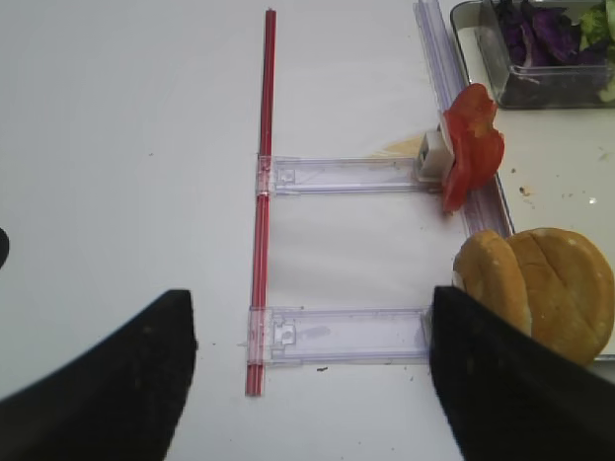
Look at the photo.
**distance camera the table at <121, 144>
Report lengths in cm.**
42.3 cm

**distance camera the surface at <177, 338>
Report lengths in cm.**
10.6 cm

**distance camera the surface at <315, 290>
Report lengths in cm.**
35.1 cm

